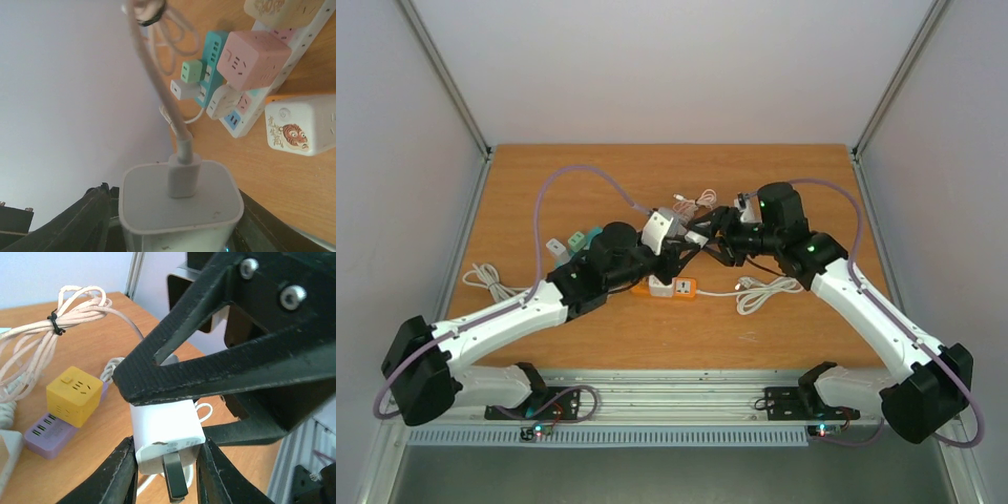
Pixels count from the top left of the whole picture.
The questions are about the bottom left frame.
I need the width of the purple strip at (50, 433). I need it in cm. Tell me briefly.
Width-wise, the purple strip at (50, 433) comes in at 5.5 centimetres.

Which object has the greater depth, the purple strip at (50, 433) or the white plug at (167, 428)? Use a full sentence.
Of the two, the purple strip at (50, 433) and the white plug at (167, 428), the farther is the purple strip.

